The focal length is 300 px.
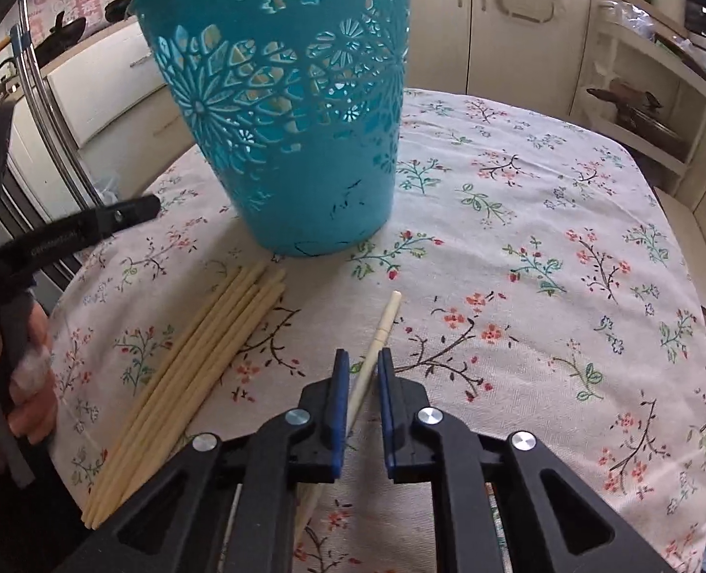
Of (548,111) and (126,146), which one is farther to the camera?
(126,146)

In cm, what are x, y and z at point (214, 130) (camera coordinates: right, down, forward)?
(-5.7, -6.3, 10.1)

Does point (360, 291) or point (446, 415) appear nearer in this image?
point (446, 415)

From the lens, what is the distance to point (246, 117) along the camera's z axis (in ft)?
0.307

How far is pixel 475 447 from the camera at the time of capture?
0.064 m

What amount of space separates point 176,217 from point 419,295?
0.647 ft

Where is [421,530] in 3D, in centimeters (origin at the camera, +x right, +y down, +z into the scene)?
(2.4, 9.2, 8.2)

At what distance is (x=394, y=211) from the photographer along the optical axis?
0.610 feet

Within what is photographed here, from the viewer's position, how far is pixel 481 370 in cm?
12.1

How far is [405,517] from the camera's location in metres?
0.087

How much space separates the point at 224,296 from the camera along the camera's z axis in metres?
0.155

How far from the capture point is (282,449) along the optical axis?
0.066m

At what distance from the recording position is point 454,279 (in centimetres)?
15.1

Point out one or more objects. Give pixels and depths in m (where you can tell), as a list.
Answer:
- open shelf rack (642, 149)
- single chopstick (386, 320): 0.141 m
- teal cut-out basket (291, 131): 0.102 m
- flowered tablecloth (535, 204): 0.177 m

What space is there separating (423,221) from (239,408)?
145 millimetres

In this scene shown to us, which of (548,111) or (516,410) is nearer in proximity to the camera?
(516,410)

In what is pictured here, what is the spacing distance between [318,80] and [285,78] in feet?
0.039

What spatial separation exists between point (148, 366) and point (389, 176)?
17.2 centimetres
